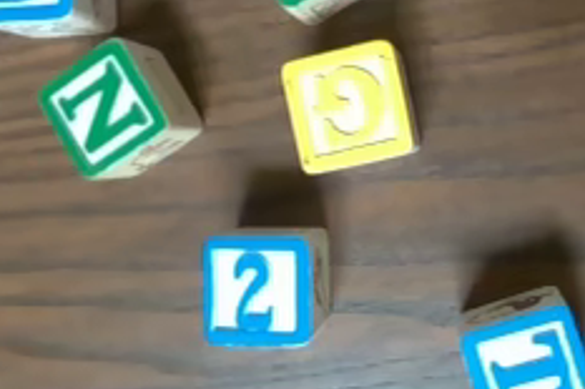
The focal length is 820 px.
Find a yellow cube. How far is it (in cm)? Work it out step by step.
Pixel: (352, 104)
Edge pixels: (289, 119), (407, 94)
Size in the image = sqrt((407 - 289)^2 + (119 - 94)^2) = 121 px
Physical size ≈ 3.2 cm
Depth = focal length * physical size / size in the image = 820 * 3.2 / 121 = 21.7 cm
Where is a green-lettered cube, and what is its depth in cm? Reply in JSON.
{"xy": [116, 109], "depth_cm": 22.2}
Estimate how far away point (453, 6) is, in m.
0.24
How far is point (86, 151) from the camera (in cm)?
22.4
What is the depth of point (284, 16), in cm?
24.3
